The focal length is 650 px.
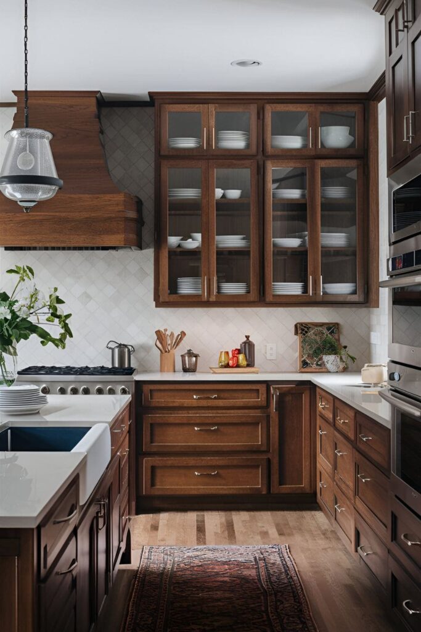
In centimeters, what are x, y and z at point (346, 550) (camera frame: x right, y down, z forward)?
(76, 131, 365)

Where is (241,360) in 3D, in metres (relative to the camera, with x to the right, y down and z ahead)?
(0.23, 0.32, 4.72)

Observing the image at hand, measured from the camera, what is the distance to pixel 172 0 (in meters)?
3.17

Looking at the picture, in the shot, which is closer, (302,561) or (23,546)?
(23,546)

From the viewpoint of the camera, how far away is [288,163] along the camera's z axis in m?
4.59

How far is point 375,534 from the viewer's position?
2.90m

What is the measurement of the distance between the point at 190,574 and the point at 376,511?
3.41 feet

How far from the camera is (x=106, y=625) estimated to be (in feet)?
9.18

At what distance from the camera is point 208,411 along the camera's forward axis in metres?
4.40

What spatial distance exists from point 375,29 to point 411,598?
9.21 ft

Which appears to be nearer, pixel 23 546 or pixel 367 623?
pixel 23 546

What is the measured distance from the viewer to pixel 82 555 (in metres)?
2.09

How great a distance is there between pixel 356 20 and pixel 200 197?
1.63 metres

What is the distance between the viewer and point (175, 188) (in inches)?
181

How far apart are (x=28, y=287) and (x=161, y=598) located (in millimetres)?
2659

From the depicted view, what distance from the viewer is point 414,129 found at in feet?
8.29

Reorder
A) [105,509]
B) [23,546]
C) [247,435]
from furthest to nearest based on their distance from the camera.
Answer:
[247,435]
[105,509]
[23,546]

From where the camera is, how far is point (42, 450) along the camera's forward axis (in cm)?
256

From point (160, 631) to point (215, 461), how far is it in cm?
171

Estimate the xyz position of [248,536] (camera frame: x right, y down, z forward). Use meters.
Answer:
(0.23, 1.31, 3.89)

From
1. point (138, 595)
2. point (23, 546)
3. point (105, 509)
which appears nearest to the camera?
point (23, 546)

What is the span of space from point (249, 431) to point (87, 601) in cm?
231

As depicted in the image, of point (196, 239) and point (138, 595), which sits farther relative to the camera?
point (196, 239)
